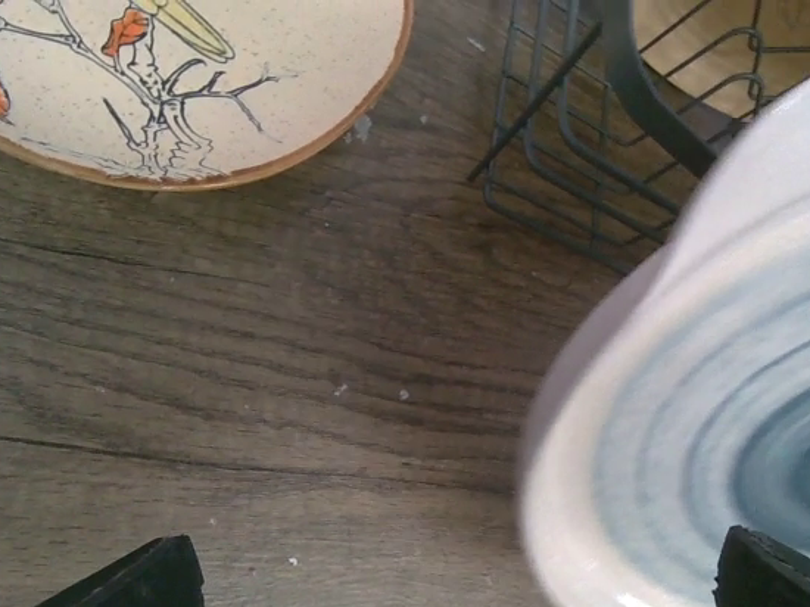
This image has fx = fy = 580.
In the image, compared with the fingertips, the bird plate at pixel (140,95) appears higher.
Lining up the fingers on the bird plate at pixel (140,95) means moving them 10.4 centimeters to the left and 7.1 centimeters up.
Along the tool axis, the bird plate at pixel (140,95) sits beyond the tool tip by 13.5 centimeters.
